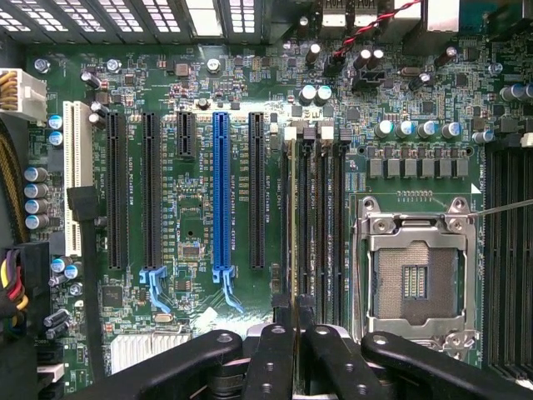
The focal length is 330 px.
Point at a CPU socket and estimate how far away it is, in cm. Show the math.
Position in the image: (419, 262)
Edges: (367, 278), (475, 276)
Size in pixels = √((475 - 367)² + (278 - 276)²) = 108 px
Physical size ≈ 6.8 cm
Depth = focal length × physical size / size in pixels = 330 × 6.8 / 108 = 20.8 cm
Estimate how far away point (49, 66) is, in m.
0.191
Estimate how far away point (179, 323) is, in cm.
19.6
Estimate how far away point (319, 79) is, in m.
0.196
